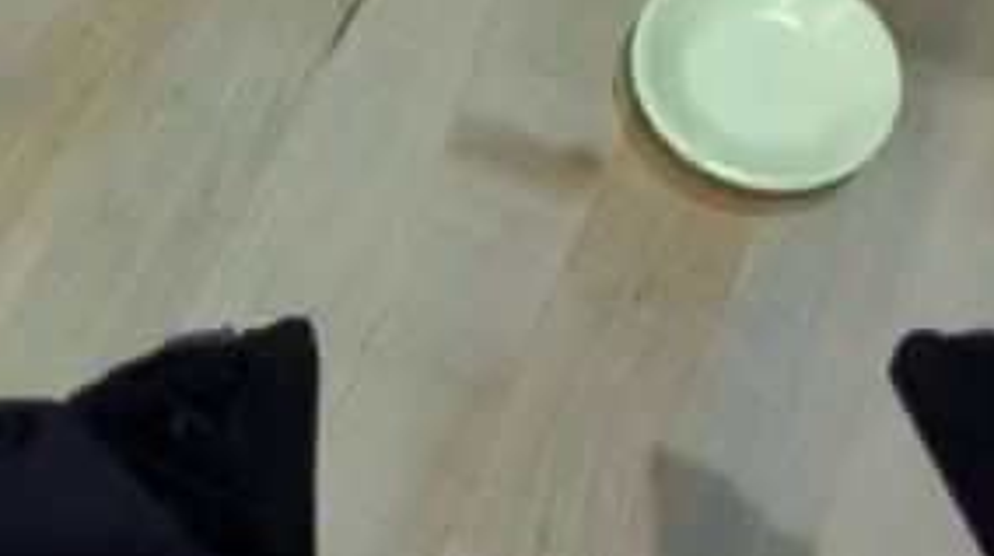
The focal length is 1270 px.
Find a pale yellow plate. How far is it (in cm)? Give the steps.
Location: (764, 61)
Opposite edges: (631, 73), (897, 73)
Size in pixels = 897 − 631 = 266 px
Real size ≈ 7.9 cm
Depth = focal length × real size ÷ size in pixels = 1270 × 7.9 ÷ 266 = 37.7 cm
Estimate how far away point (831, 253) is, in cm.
36.9
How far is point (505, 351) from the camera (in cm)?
35.7
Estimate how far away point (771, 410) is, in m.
0.352
